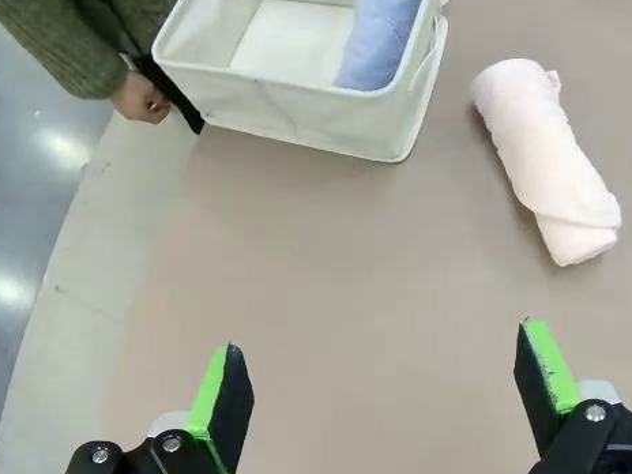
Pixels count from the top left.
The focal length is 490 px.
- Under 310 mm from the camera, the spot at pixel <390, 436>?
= no
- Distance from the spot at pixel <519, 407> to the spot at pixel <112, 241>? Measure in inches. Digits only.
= 59.5
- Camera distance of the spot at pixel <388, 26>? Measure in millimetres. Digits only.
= 463
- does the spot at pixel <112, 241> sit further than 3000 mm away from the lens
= no
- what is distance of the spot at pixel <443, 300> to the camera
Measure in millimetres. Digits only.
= 496
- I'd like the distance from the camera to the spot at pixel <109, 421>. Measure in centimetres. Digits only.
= 55.0
